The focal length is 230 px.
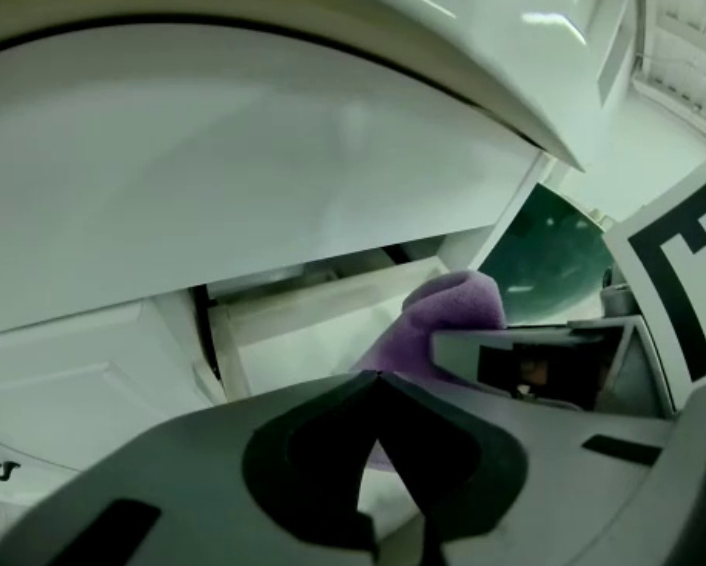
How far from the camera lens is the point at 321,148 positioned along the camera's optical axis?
0.223 feet

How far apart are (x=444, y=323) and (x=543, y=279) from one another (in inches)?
32.26

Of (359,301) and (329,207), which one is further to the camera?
(359,301)

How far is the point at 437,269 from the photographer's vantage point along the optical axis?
27.4 centimetres

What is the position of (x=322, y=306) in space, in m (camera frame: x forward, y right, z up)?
(0.220, -0.028, -0.022)

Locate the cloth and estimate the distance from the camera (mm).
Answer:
[449, 315], 151 mm

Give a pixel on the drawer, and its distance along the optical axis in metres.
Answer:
[296,330], 0.232 metres

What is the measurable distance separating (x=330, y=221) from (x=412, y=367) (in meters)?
0.124

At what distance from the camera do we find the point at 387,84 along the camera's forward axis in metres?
0.061

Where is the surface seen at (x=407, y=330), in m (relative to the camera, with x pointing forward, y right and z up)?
(0.171, 0.041, -0.036)

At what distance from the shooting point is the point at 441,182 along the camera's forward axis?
116 mm

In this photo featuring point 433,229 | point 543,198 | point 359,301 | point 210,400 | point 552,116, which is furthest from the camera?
point 543,198

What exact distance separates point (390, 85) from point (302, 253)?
77mm

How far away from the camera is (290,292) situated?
0.191m

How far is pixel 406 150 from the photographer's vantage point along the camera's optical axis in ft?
0.283

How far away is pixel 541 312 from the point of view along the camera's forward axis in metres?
0.778

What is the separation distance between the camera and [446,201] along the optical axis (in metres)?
0.133

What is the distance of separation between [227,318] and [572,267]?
35.40 inches

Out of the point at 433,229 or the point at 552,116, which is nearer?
the point at 552,116
